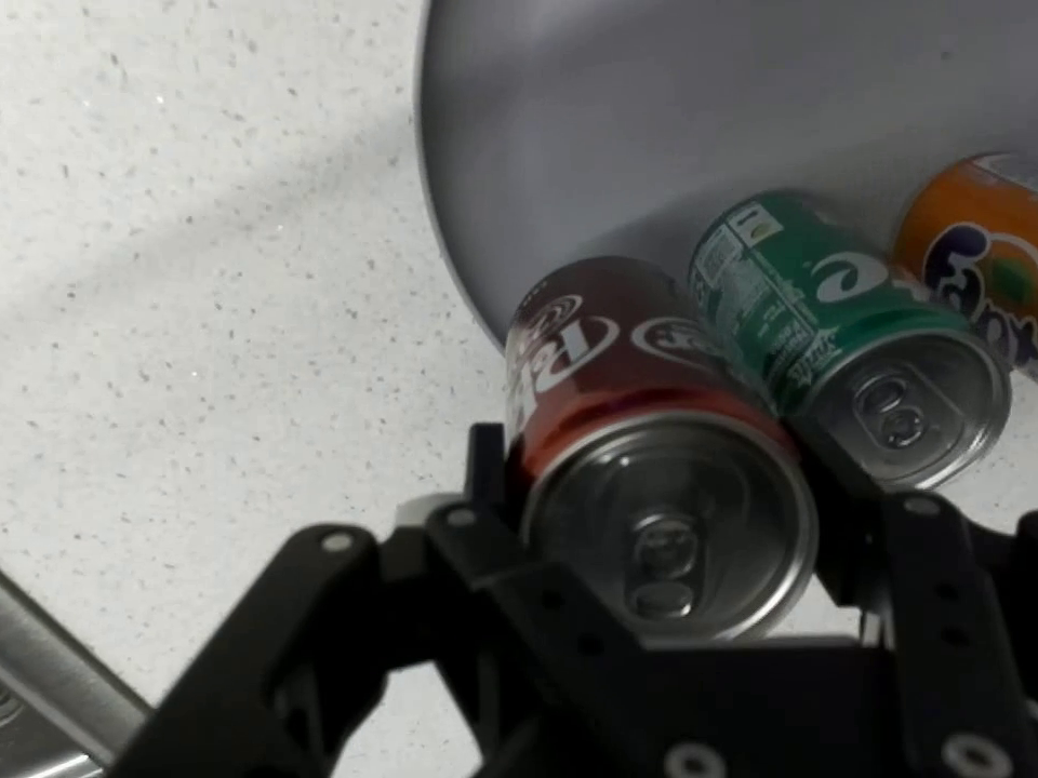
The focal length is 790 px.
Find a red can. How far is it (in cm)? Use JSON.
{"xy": [656, 477], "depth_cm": 14.3}
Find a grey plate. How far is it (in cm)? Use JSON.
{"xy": [617, 111], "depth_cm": 25.6}
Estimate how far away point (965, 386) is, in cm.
19.7
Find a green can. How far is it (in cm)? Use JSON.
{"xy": [867, 360], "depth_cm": 19.2}
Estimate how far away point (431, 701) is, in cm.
38.9
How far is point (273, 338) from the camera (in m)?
0.288
